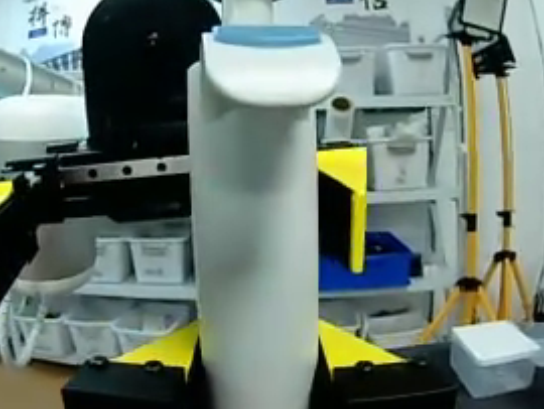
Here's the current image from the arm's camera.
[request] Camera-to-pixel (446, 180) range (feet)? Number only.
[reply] 7.0
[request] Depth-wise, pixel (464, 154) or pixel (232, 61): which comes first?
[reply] pixel (232, 61)
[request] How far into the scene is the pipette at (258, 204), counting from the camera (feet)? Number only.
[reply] 0.2
